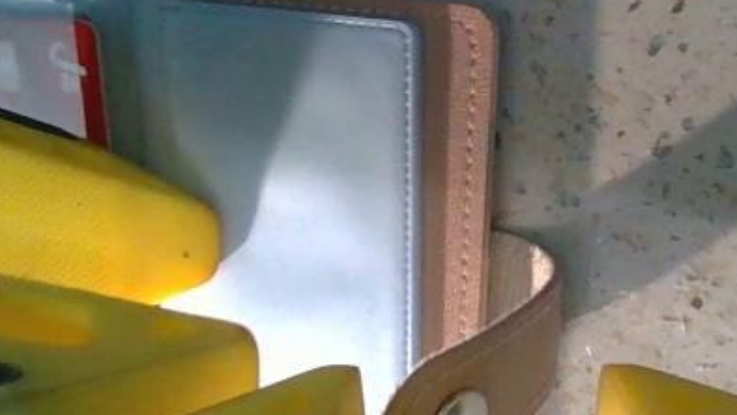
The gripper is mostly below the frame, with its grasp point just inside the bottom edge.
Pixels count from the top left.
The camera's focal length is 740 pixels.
Find: distance between gripper tips and the pocketed red card at pixel (30, 66).
About 11.7 centimeters.

